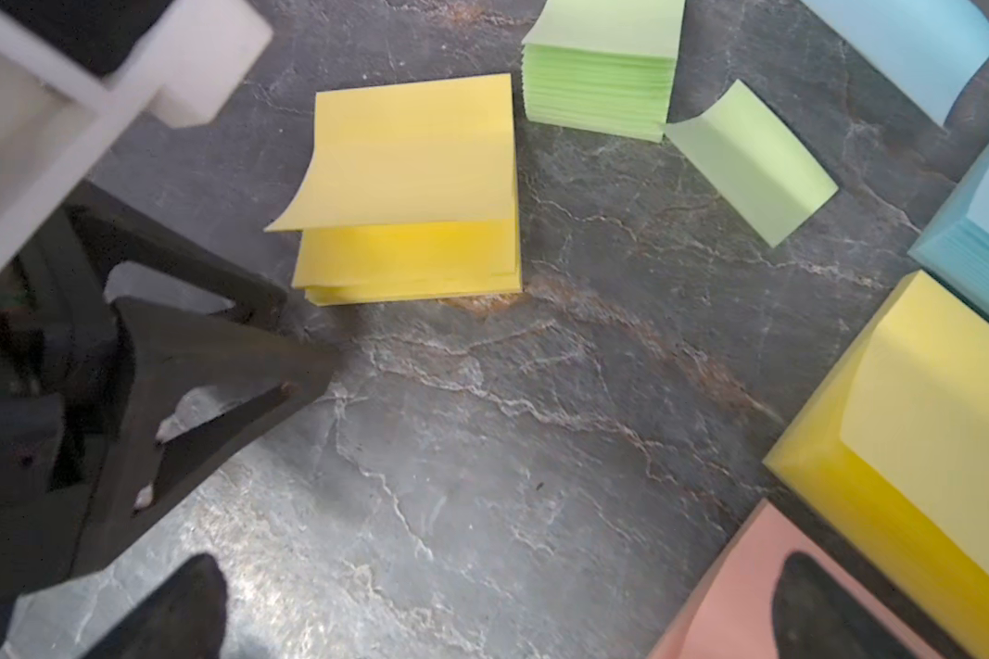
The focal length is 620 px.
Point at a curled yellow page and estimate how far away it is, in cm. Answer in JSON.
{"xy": [966, 470], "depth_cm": 17.6}
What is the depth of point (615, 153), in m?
0.23
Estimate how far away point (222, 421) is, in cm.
19.5
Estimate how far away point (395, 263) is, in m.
0.21
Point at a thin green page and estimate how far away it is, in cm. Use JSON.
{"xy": [738, 142], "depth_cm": 22.8}
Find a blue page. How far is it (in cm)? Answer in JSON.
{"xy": [917, 30], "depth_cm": 22.8}
